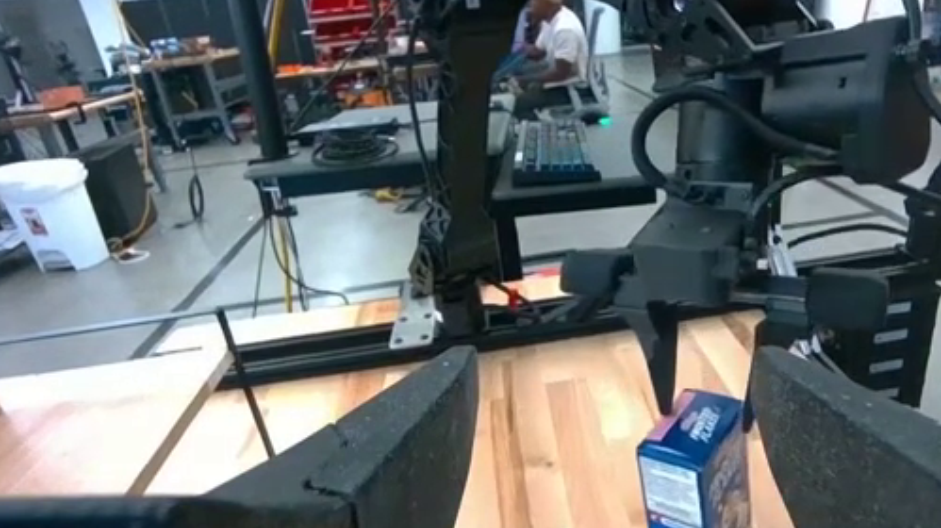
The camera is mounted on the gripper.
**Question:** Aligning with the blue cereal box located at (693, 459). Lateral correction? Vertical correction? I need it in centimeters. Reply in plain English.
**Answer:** Needs 6.4 cm to the right and 16.7 cm down to point at the blue cereal box located at (693, 459).

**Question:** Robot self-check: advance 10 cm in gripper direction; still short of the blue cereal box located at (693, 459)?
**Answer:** Yes.

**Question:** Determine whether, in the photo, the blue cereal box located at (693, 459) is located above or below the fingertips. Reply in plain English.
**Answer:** The blue cereal box located at (693, 459) appears below the fingertips in the photo.

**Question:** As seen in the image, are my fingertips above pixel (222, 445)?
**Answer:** Yes.

